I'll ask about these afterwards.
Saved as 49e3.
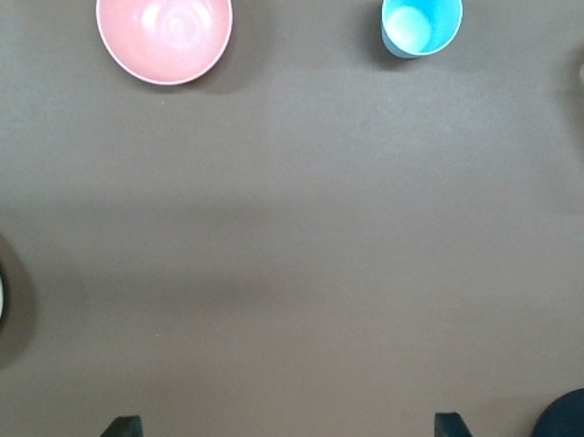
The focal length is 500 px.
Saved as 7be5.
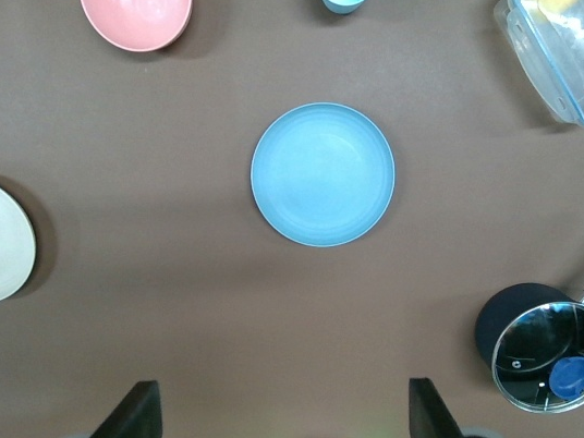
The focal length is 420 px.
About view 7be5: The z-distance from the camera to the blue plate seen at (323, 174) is 0.61 m.
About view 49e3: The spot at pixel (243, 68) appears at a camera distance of 0.57 m.
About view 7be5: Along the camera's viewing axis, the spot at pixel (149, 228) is 0.64 m out.
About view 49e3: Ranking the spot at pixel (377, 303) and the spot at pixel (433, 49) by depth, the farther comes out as the spot at pixel (377, 303).
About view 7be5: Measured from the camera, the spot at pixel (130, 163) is 0.62 m away.
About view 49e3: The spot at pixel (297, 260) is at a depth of 0.59 m.
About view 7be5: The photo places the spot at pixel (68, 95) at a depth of 0.61 m.
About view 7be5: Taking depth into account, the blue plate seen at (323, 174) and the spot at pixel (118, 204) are 0.30 m apart.
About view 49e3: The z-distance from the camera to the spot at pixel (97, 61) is 0.58 m.
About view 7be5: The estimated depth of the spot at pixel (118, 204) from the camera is 0.63 m.
